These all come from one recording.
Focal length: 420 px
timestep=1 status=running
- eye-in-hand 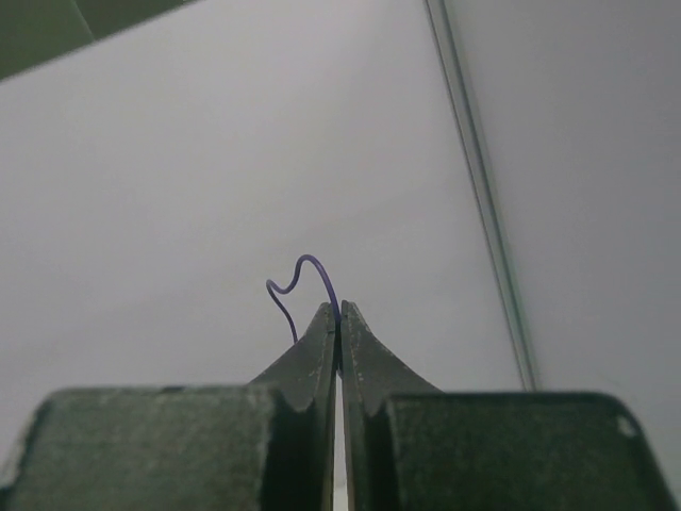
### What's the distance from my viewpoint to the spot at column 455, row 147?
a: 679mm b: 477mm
a

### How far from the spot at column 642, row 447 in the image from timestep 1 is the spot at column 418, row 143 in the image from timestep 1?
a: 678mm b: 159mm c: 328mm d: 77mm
a

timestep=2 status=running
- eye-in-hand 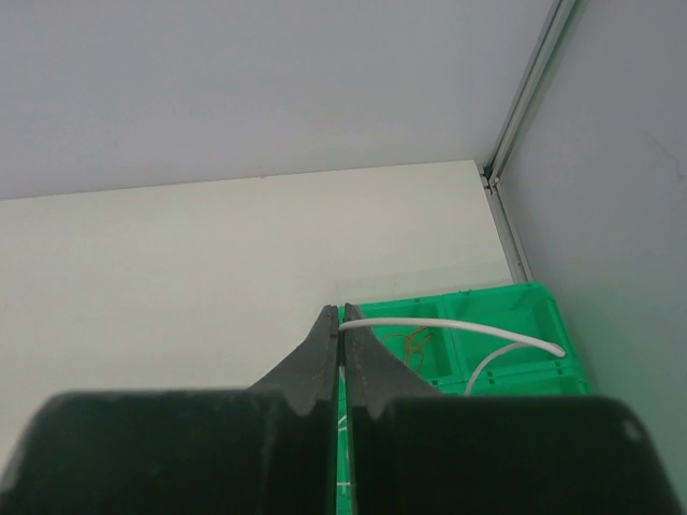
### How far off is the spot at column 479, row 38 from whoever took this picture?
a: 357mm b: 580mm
b

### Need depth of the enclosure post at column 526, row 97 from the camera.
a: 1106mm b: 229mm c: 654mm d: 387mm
c

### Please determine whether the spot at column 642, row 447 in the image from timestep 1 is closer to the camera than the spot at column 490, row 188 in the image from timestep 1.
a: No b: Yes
b

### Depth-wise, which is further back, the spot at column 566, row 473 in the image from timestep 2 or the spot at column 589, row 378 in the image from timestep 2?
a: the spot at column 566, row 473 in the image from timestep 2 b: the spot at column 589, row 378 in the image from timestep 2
b

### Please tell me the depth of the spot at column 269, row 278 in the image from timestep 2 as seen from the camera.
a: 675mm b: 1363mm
a

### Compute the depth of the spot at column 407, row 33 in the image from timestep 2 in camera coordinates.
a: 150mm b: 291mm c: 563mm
c

